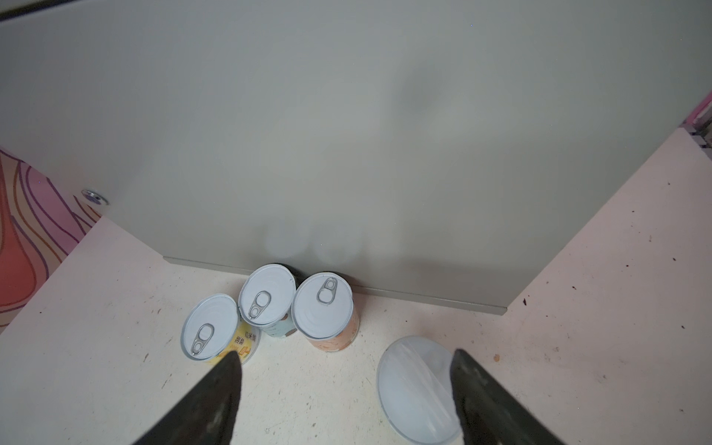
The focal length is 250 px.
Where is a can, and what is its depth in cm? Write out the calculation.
Pixel: (325, 314)
Endpoints: (294, 321), (353, 305)
Size in pixels = √((353 − 294)² + (321 − 305)²) = 61 px
Physical size ≈ 7.1 cm
Distance = focal length × physical size / size in pixels = 250 × 7.1 / 61 = 29.1 cm
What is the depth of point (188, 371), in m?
0.342
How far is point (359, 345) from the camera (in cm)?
31.7
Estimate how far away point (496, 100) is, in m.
0.117
